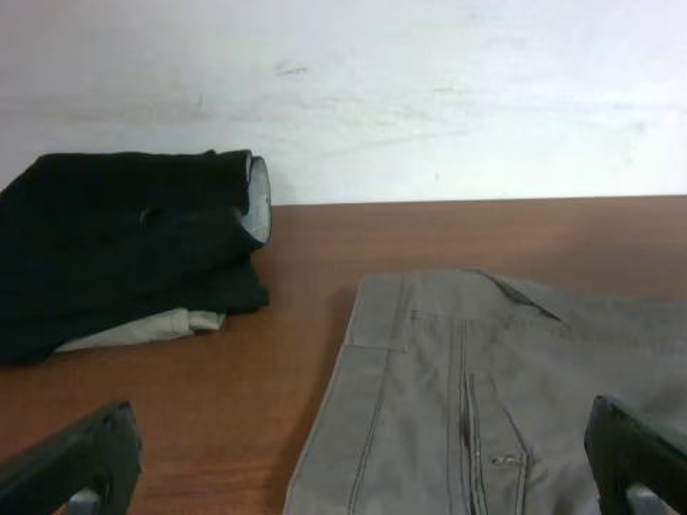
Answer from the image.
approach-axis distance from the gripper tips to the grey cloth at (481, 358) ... 22 centimeters
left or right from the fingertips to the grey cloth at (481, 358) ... right
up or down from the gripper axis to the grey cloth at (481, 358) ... down
